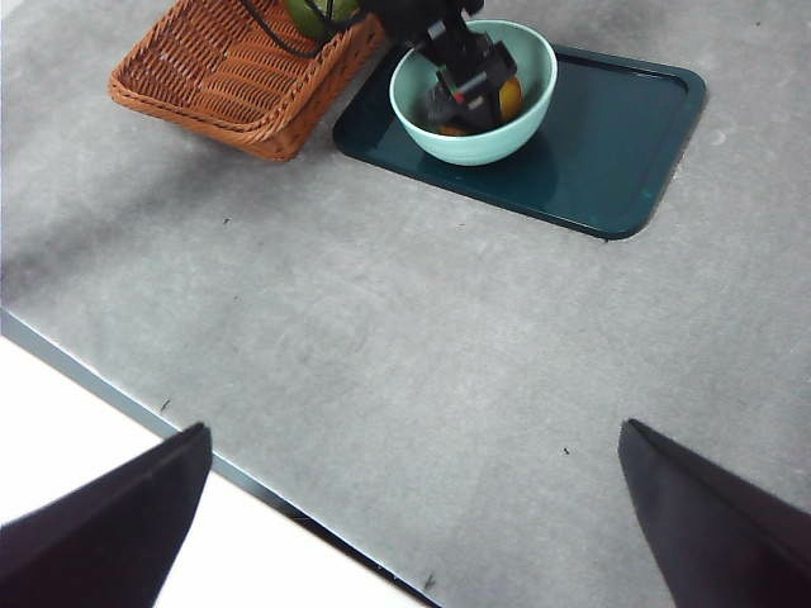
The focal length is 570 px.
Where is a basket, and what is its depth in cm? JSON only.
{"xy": [207, 72], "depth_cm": 55.0}
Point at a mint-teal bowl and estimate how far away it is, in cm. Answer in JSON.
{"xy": [415, 75], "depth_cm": 43.6}
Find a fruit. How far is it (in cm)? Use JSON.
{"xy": [308, 24], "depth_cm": 51.0}
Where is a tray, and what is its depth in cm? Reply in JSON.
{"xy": [592, 174], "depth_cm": 41.9}
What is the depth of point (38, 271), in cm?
48.6
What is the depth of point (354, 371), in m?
0.386
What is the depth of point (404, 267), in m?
0.418
